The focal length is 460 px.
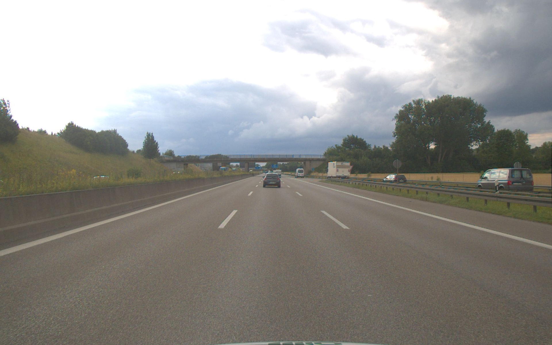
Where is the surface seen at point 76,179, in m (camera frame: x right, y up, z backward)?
(-7.99, -0.37, -18.23)

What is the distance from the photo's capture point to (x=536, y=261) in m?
8.34

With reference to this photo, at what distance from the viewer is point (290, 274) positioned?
712 centimetres

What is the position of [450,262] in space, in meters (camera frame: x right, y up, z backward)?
(2.99, -1.56, -8.18)

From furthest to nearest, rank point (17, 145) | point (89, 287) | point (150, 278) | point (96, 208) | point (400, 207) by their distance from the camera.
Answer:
1. point (17, 145)
2. point (400, 207)
3. point (96, 208)
4. point (150, 278)
5. point (89, 287)

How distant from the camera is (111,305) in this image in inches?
211

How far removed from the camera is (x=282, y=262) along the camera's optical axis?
7959mm

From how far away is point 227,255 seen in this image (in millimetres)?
8636

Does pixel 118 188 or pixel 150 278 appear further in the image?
pixel 118 188

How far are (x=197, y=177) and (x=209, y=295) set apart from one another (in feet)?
107

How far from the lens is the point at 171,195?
86.8 feet

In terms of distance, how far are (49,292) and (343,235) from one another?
7.30 metres

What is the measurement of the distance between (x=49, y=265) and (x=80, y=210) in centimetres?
660

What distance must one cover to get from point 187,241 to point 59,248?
2.59 m

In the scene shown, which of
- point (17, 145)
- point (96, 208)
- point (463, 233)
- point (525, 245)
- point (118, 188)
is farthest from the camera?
point (17, 145)

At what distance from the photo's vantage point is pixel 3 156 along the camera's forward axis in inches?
2470

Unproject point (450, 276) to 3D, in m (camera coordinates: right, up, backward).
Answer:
(2.57, -1.54, -7.03)

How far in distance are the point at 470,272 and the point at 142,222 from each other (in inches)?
392

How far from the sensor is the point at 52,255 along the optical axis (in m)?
8.57

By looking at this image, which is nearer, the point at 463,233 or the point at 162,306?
the point at 162,306

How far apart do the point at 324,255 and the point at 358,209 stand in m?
11.3

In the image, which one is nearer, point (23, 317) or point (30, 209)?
point (23, 317)

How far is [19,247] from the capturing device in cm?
946
